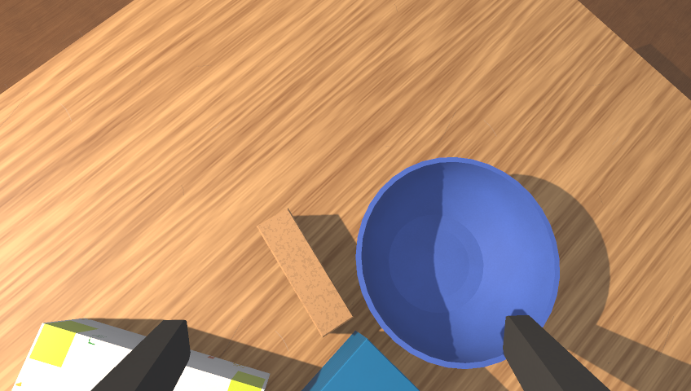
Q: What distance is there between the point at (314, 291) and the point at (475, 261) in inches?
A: 4.4 in.
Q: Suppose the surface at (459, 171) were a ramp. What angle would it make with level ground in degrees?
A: 76 deg.
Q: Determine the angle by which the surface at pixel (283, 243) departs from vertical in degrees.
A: 90 deg.
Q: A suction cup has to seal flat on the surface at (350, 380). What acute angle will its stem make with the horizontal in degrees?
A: 90 deg.
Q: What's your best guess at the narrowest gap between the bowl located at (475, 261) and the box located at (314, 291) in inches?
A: 0.4 in.
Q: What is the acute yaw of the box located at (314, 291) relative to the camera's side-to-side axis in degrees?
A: 58 deg.
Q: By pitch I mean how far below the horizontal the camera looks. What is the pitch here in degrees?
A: 76 deg.
